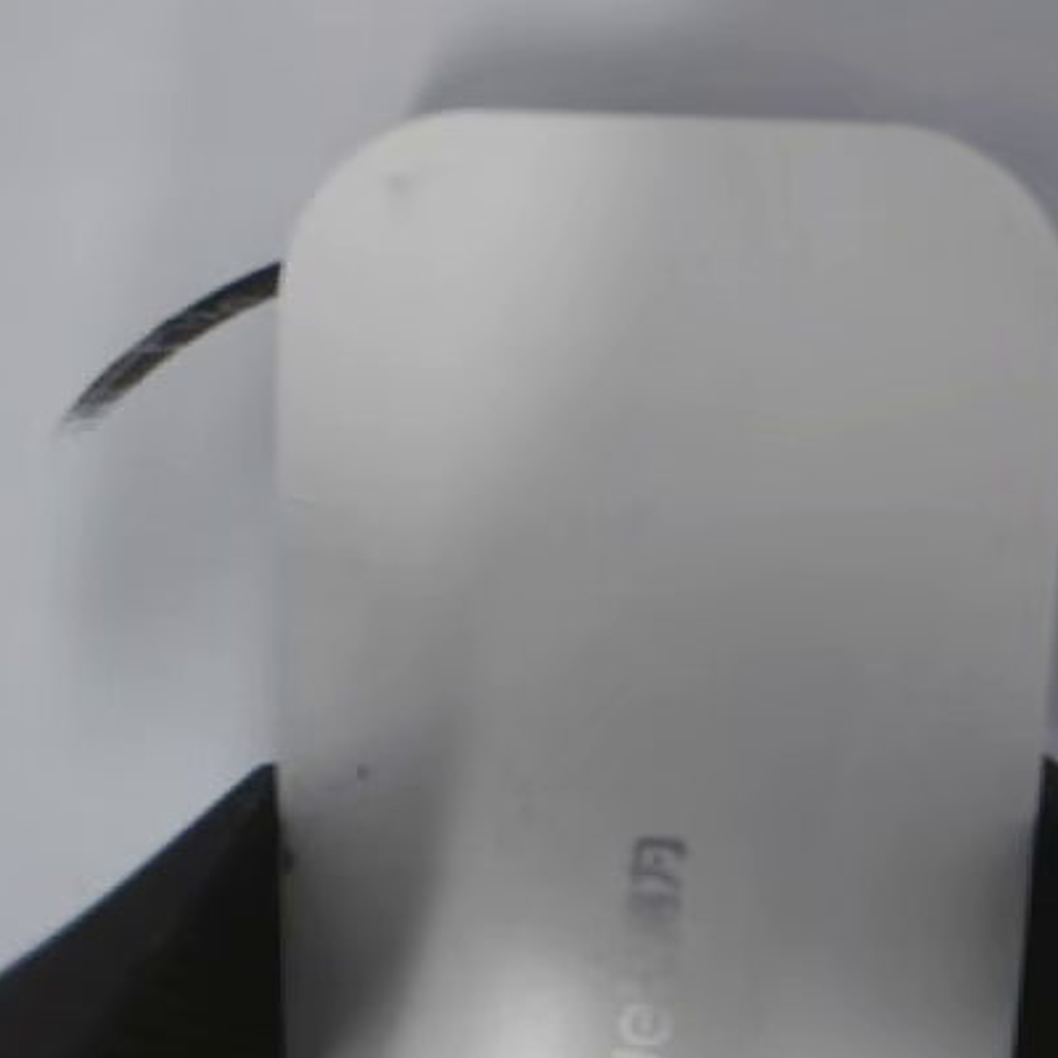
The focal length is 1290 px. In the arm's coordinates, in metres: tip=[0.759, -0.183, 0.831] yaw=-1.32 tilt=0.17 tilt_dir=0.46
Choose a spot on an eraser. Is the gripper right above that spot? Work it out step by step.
Eraser: at (667, 572)
Where the gripper would land: (647, 845)
Offset right in the picture ≈ 0.002 m
Offset up in the picture ≈ 0.029 m
Picture right, in the arm's axes = (cos(yaw), sin(yaw)) = (cos(-1.32), sin(-1.32)) = (0.248, -0.969)
Picture up, in the arm's axes = (-sin(yaw), cos(yaw)) = (0.969, 0.248)
Move = offset right × picture right + offset up × picture up = 0.002 × (0.248, -0.969) + 0.029 × (0.969, 0.248) = (0.029, 0.005) m
Goal = tip + move = (0.759, -0.183) + (0.029, 0.005) = (0.788, -0.178) m
Distance to move = √(0.029² + 0.005²) = 0.029 m
Lined up (within 0.02 m)? 0.029 ≥ 0.02, so no
